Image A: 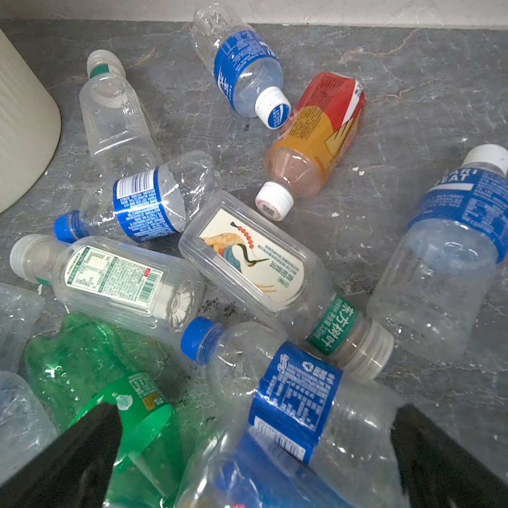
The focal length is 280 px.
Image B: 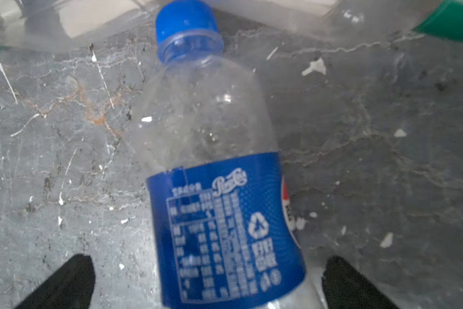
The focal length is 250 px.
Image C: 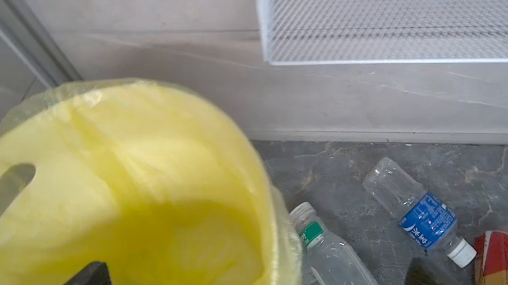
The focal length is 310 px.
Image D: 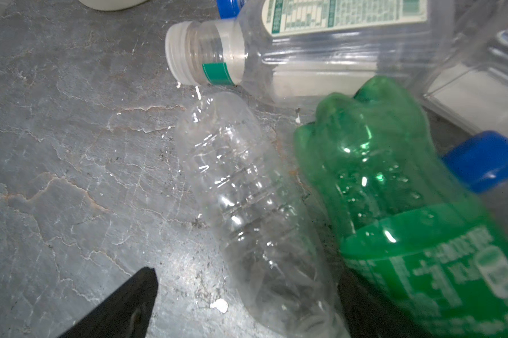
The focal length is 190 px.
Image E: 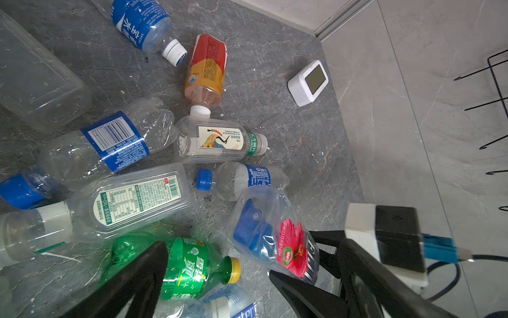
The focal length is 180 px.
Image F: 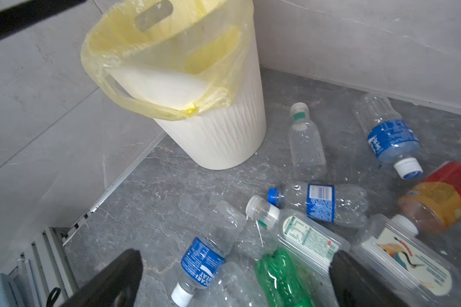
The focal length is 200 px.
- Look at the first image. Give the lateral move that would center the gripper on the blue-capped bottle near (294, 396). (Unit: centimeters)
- right by 2.4 centimetres
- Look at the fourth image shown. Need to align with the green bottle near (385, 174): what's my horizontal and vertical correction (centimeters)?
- right by 5.6 centimetres, then up by 5.1 centimetres
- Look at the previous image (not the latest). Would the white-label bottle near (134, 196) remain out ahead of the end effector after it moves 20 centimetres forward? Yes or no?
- no
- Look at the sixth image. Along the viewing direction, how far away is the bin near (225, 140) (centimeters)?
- approx. 38.0 centimetres
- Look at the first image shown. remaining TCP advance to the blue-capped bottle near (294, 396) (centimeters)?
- approx. 5.0 centimetres
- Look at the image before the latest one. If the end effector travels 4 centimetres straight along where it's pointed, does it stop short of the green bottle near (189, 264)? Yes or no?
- yes
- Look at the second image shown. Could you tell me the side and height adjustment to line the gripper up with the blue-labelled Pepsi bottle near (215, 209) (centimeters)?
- right by 0.3 centimetres, then up by 2.9 centimetres
